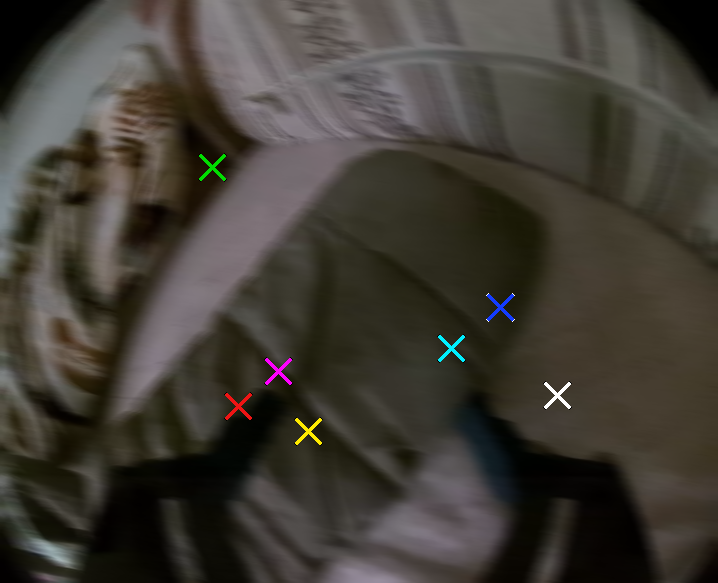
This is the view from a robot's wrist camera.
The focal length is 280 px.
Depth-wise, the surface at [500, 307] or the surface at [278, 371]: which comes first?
The surface at [500, 307]
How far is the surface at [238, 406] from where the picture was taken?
124 millimeters
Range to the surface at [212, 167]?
323 millimeters
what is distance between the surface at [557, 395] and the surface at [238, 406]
146 millimeters
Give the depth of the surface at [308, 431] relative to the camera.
112 millimeters
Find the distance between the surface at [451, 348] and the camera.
97 millimeters
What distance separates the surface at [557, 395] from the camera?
88 millimeters
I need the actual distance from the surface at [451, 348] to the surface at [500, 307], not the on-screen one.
26 millimeters
